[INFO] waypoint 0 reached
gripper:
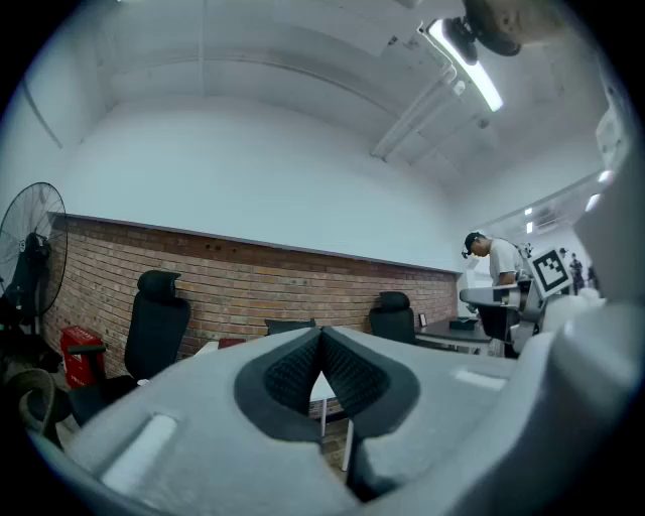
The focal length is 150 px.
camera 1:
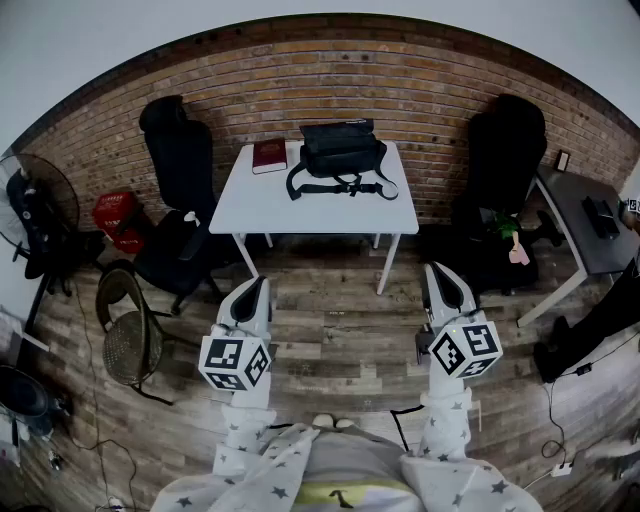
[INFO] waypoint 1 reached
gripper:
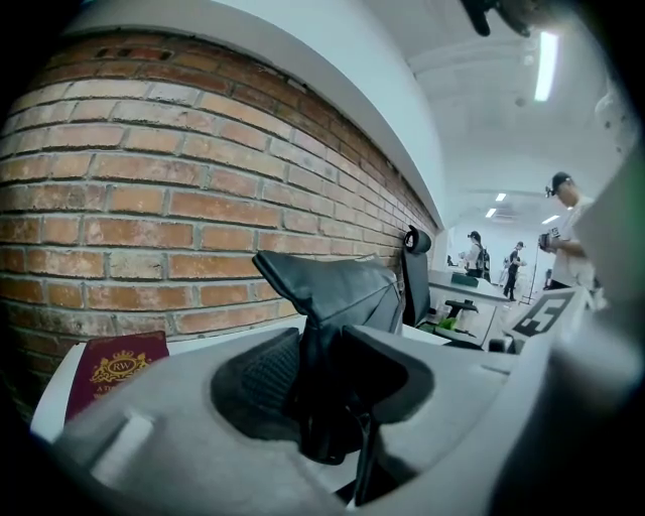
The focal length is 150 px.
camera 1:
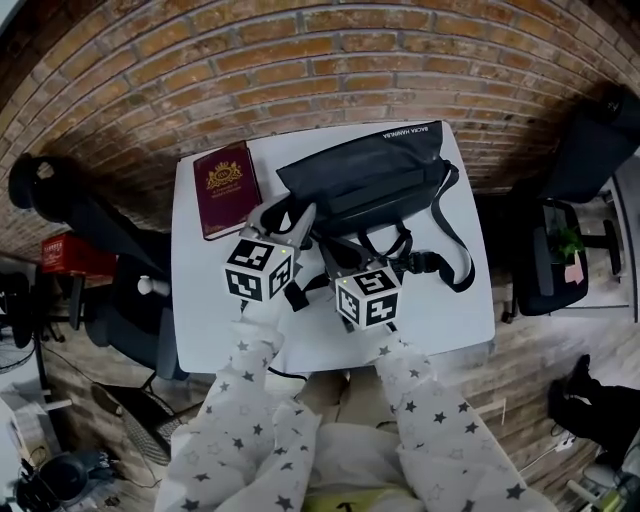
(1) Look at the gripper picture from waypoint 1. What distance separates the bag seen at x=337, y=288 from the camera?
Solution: 126 millimeters or so.
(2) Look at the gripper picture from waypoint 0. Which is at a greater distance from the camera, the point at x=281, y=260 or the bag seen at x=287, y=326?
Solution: The point at x=281, y=260 is further away.
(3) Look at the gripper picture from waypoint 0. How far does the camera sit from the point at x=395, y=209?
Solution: Looks like 1515 millimeters.
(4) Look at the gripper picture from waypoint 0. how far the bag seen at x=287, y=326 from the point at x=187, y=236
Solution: I get 921 millimeters.
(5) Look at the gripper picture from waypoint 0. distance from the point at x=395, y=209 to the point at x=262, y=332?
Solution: Just about 1676 millimeters.
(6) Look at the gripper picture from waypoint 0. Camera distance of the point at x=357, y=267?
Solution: Maybe 1312 millimeters.
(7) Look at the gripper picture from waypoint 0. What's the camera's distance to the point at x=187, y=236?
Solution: 863 millimeters from the camera.
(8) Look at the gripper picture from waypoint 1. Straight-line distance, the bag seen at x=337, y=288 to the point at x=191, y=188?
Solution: I'd say 312 millimeters.
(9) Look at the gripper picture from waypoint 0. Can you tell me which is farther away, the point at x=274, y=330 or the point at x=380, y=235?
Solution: The point at x=380, y=235 lies farther out.
